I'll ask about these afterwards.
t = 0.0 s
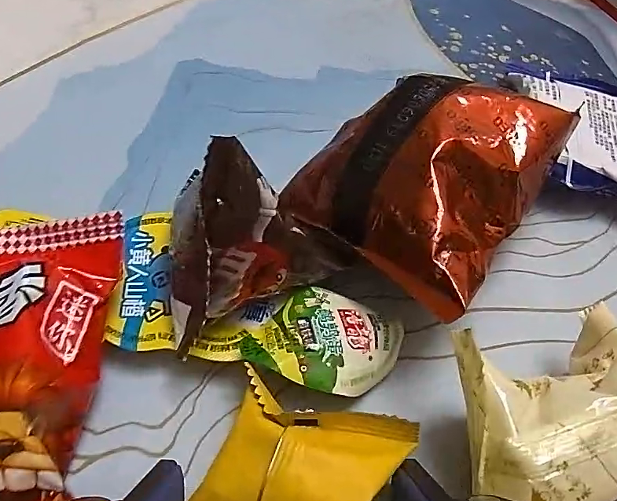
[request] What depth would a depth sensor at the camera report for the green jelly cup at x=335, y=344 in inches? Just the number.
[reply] 6.6
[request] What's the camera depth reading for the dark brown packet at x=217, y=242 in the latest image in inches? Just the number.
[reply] 6.1
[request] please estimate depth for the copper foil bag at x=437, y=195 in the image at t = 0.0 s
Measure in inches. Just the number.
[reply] 6.7
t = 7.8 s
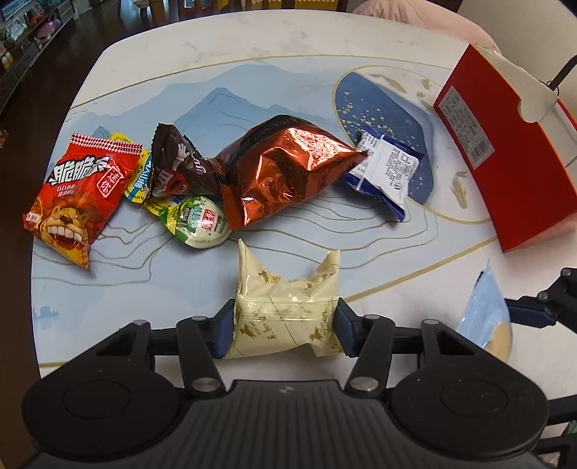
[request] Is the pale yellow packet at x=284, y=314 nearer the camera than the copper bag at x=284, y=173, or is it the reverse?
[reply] pale yellow packet
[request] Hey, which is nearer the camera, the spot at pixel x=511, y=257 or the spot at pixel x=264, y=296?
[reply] spot at pixel x=264, y=296
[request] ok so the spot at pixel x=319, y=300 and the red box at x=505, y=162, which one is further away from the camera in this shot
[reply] red box at x=505, y=162
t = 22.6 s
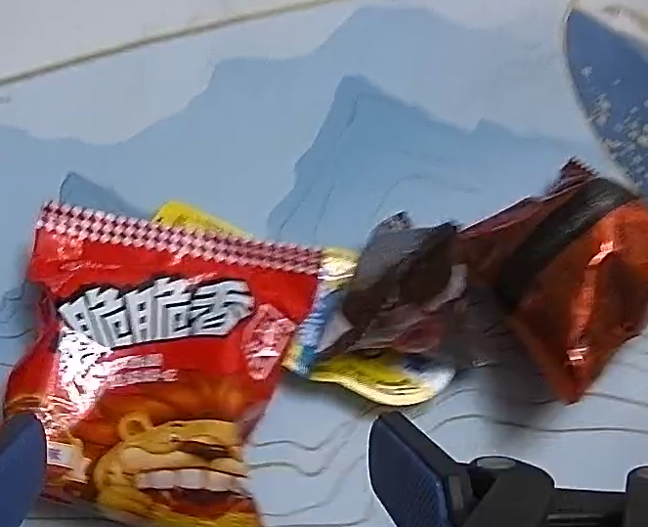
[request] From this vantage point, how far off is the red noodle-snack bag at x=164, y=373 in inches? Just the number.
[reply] 8.5
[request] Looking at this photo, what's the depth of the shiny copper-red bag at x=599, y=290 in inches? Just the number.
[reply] 9.8
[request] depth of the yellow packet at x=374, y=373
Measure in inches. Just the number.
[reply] 9.8
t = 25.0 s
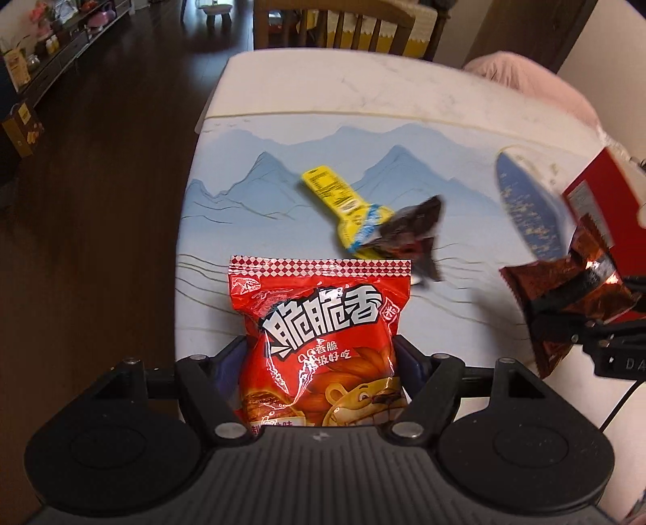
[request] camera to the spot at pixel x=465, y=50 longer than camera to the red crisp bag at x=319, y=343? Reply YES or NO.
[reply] YES
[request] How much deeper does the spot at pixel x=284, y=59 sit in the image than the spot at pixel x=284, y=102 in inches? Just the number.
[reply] 1.9
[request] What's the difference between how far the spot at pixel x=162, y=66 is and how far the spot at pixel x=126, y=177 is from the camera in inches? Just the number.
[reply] 18.2
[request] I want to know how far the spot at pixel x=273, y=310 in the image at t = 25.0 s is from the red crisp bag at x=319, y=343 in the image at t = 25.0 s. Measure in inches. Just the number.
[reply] 1.0
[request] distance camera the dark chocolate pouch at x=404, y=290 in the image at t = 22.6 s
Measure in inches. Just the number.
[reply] 9.0
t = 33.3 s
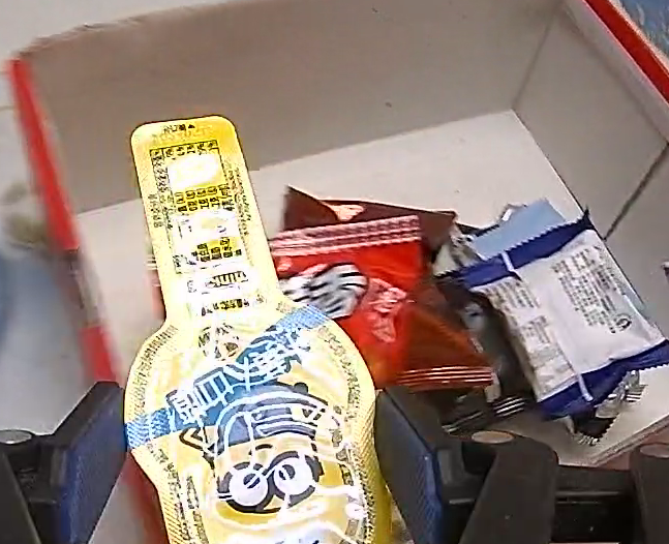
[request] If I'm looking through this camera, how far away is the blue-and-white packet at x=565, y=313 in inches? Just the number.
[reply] 12.3
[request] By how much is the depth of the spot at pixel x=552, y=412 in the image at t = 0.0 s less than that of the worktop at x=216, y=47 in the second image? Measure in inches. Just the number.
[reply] 5.8
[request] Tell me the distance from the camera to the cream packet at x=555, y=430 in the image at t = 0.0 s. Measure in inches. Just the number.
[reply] 5.1
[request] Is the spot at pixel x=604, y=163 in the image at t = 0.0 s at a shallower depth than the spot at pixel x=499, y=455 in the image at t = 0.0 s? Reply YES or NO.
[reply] NO
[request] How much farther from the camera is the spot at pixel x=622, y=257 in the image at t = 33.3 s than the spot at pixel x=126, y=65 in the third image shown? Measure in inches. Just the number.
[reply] 3.1
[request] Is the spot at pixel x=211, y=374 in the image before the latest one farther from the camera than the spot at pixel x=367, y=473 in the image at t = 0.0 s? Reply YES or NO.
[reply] NO
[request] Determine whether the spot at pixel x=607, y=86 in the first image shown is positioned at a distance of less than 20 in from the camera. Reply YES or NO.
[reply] YES
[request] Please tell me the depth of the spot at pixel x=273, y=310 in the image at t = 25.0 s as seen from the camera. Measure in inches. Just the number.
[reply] 5.4
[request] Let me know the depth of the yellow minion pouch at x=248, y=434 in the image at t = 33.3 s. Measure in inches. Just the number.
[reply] 5.9
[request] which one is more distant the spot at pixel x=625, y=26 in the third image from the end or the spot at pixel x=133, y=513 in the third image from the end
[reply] spot at pixel x=625, y=26 in the third image from the end
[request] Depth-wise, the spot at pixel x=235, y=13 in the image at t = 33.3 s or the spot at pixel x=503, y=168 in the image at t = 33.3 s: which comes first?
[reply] spot at pixel x=235, y=13 in the image at t = 33.3 s
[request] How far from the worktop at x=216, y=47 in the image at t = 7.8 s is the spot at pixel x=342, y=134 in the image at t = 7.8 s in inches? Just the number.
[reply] 8.5
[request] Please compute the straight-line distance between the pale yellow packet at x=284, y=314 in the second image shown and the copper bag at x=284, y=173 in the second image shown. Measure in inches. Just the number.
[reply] 3.5
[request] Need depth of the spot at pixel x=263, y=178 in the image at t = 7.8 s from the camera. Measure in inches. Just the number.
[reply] 6.4
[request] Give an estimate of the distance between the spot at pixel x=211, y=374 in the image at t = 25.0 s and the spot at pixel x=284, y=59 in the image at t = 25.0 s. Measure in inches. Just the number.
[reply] 16.0
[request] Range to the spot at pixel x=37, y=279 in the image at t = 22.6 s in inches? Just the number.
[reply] 9.0
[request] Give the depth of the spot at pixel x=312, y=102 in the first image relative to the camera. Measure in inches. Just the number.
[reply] 9.9
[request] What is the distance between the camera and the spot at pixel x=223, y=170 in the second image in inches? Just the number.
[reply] 7.5
